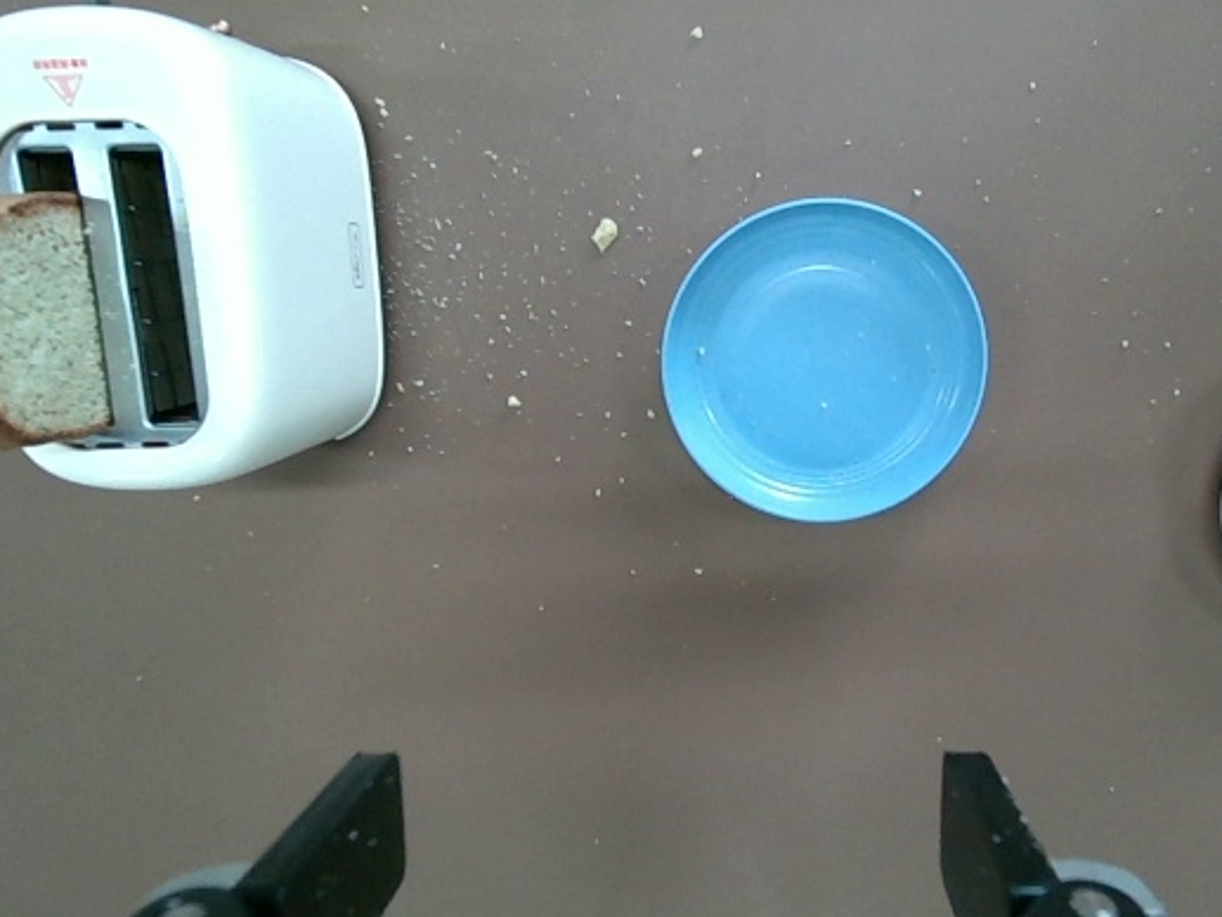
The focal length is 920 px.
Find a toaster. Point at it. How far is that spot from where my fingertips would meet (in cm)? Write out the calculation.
Where the fingertips would meet: at (675, 772), depth ~ 16.4 cm
Toaster: at (213, 157), depth ~ 41.2 cm
Forward = object depth - fingertip depth = 41.2 - 16.4 = 24.8 cm
Right of the fingertips ~ -22.5 cm
Down from the fingertips ~ -18.4 cm
Straight-line distance = sqrt(forward**2 + right**2 + down**2) = sqrt(24.8**2 + (-22.5)**2 + (-18.4)**2) = 38.2 cm
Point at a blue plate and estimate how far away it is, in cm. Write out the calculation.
Location: (823, 339)
Edge pixels: (709, 475), (940, 245)
Apparent size = sqrt((940 - 709)**2 + (475 - 245)**2) = 326 px
Physical size ~ 19.8 cm
Depth = focal length * physical size / apparent size = 920 * 19.8 / 326 = 55.9 cm
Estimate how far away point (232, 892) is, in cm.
11.0
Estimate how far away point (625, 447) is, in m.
0.594
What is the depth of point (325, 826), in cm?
12.4
